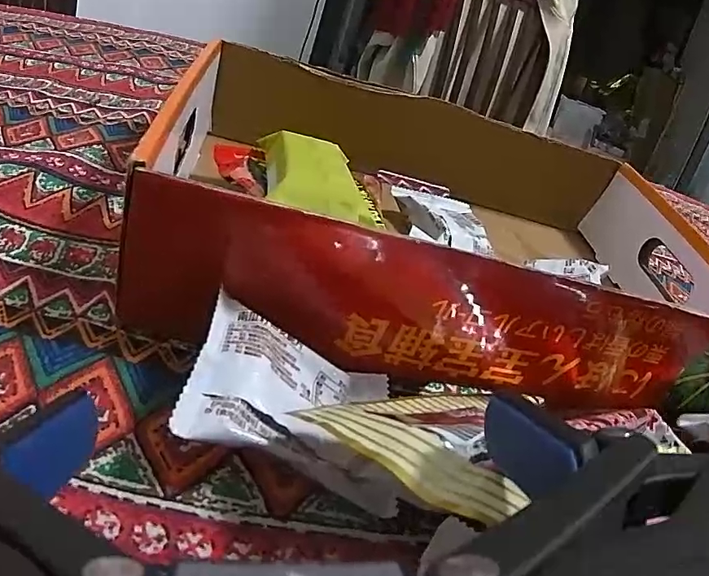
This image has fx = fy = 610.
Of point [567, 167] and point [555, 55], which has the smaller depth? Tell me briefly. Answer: Depth-wise, of point [567, 167] and point [555, 55], the nearer is point [567, 167].
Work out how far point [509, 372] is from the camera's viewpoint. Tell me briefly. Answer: From where the picture was taken, point [509, 372] is about 25.3 cm away.
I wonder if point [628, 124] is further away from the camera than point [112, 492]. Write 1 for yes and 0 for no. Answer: 1
